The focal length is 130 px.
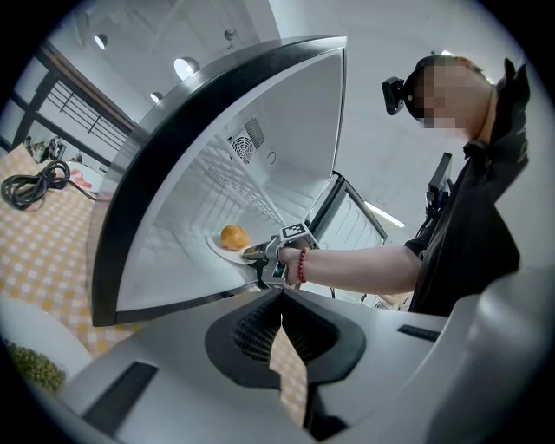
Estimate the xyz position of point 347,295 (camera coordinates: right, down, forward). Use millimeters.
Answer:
(289, 304, 476)

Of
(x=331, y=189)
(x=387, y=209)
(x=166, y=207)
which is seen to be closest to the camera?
(x=166, y=207)

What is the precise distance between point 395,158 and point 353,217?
311.9 centimetres

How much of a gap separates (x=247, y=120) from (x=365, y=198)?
14.860 feet

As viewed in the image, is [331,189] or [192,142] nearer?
[192,142]

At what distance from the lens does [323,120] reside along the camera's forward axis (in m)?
0.25

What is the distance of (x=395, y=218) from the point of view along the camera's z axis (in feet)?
9.09

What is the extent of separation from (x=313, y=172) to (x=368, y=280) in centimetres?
38.5

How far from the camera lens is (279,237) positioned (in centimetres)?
29.4

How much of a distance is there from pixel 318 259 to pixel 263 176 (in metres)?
0.36

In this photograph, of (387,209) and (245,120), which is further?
(387,209)

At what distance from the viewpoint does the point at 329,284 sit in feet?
0.74

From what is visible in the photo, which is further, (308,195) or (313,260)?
(308,195)

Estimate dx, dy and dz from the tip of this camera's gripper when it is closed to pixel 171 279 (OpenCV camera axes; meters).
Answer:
(-0.147, 0.020, 0.024)

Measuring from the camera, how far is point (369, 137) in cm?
214.1

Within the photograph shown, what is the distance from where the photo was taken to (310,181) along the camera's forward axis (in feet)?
1.47

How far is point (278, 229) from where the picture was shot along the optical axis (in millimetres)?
426

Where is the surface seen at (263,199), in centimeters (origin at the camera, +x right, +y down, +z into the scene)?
(-3.2, -4.8, 26.4)

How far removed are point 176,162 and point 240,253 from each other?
33.5 centimetres

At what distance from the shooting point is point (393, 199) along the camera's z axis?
3022 millimetres

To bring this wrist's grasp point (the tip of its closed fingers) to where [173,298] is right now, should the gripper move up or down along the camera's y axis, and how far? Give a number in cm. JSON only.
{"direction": "down", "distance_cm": 3.5}

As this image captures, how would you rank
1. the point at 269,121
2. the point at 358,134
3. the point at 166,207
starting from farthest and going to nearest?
the point at 358,134, the point at 269,121, the point at 166,207

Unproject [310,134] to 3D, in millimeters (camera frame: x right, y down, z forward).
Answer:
(84, -240, 311)

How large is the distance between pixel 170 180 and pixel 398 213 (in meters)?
4.83

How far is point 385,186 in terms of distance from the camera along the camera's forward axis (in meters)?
2.90

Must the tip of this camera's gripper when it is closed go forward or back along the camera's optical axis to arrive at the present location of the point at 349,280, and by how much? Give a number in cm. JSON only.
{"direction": "forward", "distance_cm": 9.9}

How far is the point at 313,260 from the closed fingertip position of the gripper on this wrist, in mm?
144
